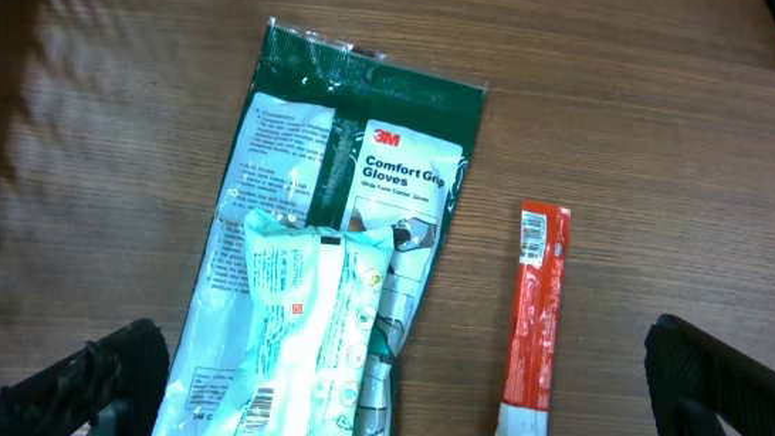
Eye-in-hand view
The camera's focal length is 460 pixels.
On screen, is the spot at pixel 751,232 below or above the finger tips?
Above
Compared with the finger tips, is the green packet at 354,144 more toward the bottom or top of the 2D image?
Top
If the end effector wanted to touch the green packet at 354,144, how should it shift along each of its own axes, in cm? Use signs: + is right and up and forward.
[-3.1, -2.7, 18.2]
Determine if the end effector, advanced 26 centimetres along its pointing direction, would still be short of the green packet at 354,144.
No
